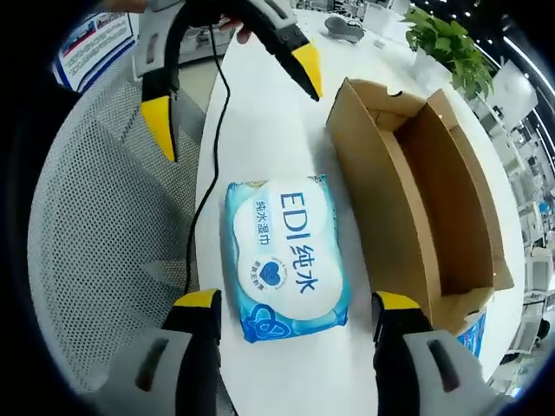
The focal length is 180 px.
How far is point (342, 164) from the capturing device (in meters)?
0.221

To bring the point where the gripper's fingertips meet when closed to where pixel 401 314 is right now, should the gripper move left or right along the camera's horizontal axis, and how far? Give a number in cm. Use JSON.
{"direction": "right", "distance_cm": 4.4}

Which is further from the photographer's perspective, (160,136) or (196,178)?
(196,178)

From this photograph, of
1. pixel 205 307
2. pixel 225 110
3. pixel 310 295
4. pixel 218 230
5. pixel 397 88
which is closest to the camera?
pixel 205 307

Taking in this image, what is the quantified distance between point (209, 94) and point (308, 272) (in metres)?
0.318

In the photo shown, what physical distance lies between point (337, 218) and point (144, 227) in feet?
0.672

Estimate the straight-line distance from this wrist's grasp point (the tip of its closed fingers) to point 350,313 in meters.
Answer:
0.089

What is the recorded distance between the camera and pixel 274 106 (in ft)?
0.813

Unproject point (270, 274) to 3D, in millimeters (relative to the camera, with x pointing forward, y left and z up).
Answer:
(118, 14, -42)

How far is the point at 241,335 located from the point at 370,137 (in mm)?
234

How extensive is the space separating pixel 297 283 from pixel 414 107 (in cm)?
28.8

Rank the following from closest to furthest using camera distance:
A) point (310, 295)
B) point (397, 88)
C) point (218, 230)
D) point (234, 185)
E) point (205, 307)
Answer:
1. point (205, 307)
2. point (310, 295)
3. point (234, 185)
4. point (218, 230)
5. point (397, 88)

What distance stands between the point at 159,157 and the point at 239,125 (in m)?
0.119

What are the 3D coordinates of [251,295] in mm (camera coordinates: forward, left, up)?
(113, 27, -57)

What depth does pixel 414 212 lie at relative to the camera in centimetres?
21.6

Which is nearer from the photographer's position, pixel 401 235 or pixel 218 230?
pixel 401 235

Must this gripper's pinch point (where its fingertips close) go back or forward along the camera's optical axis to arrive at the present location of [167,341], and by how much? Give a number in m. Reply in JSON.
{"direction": "back", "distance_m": 0.084}

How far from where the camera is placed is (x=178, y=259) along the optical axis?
167 mm

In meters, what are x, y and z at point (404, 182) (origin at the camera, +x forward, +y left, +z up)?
(0.230, -0.166, 0.044)

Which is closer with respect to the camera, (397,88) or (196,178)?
(196,178)

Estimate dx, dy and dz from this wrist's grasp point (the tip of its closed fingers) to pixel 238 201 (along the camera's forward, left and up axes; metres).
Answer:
(0.013, 0.053, 0.064)

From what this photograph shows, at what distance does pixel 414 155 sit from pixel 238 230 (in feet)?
0.923

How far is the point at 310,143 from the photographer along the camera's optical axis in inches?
9.12

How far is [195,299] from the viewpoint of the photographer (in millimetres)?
83

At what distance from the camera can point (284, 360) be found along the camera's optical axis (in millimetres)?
147

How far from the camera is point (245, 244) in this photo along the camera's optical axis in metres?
0.124

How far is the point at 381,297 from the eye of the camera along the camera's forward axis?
0.298ft
